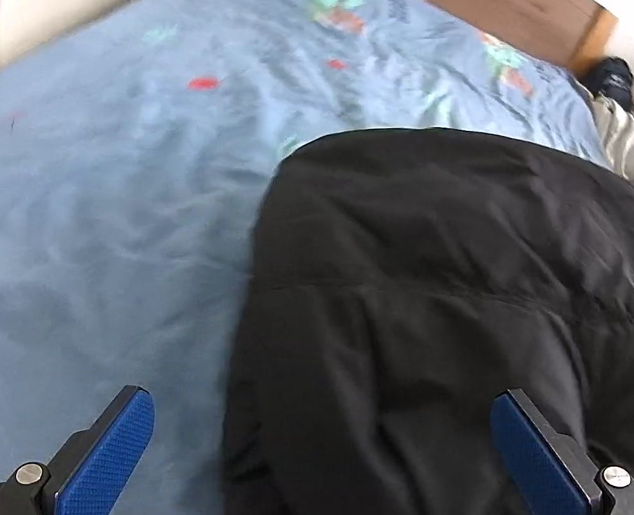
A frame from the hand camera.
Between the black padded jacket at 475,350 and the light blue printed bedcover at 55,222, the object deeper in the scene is the light blue printed bedcover.
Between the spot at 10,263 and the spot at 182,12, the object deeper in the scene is the spot at 182,12.
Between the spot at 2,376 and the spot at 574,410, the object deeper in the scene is the spot at 2,376.
